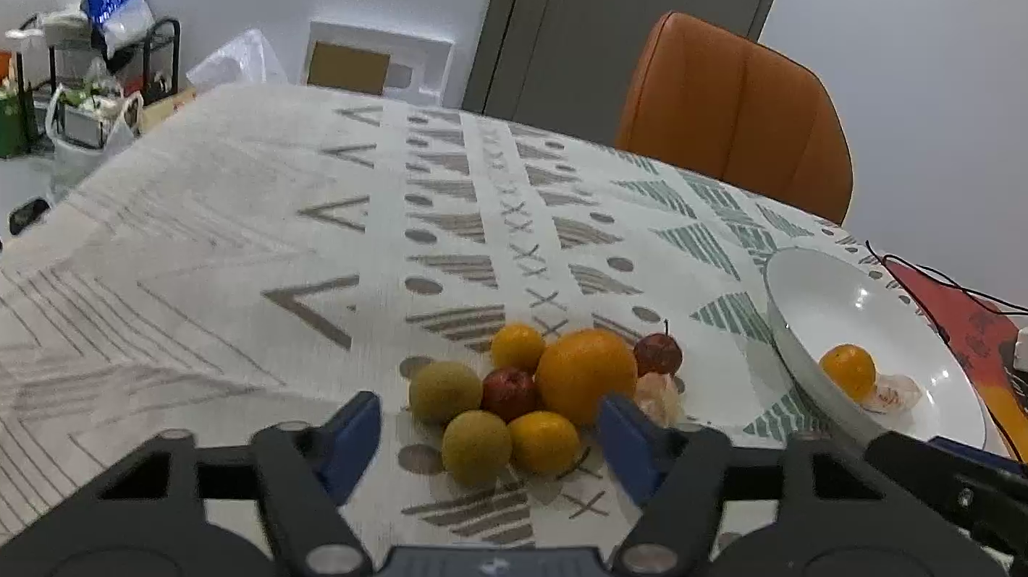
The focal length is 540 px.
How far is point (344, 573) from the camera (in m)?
0.057
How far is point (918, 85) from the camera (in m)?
0.887
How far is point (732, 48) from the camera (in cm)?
74.5
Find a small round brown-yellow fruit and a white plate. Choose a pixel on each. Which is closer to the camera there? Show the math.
Small round brown-yellow fruit: pixel (476, 439), depth ≈ 18.4 cm
White plate: pixel (822, 302), depth ≈ 35.4 cm
Depths: 18.4 < 35.4
Closer: small round brown-yellow fruit
